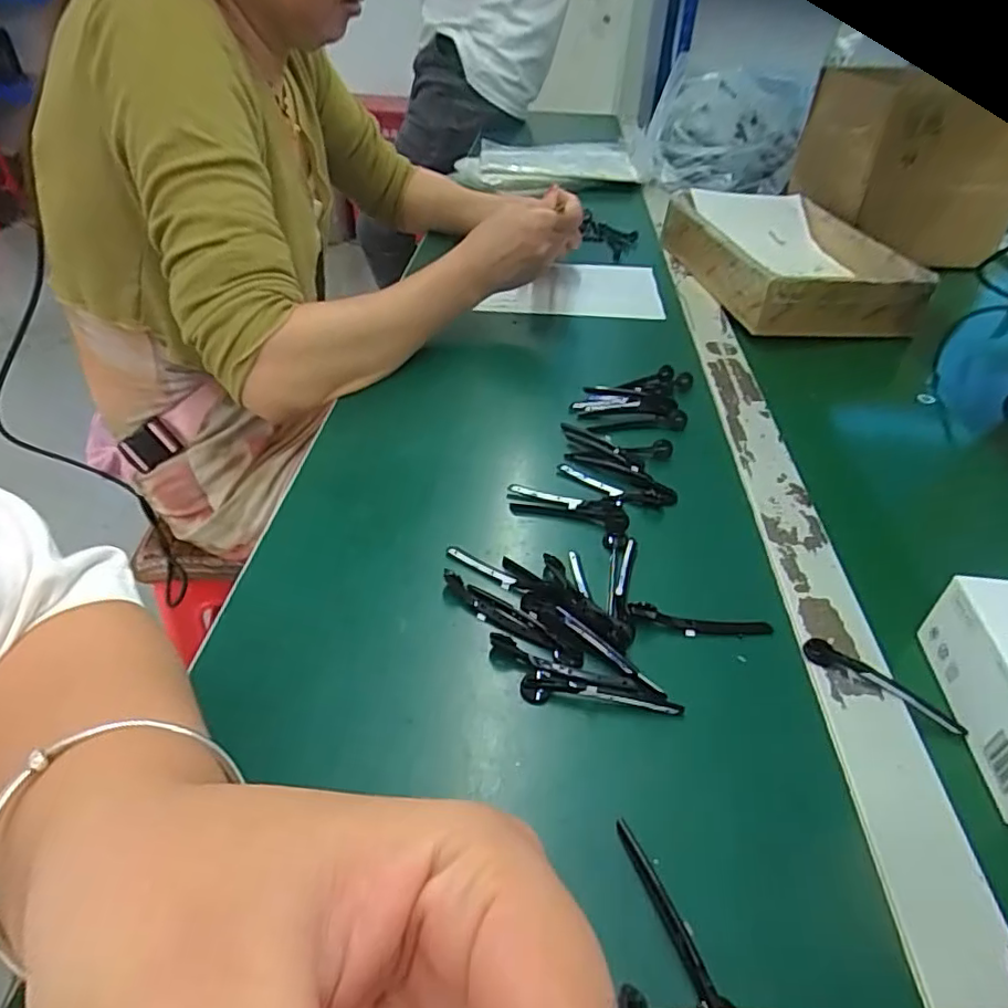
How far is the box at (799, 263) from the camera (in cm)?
69.1
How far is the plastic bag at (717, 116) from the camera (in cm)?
102.5
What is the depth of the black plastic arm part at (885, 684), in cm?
31.1
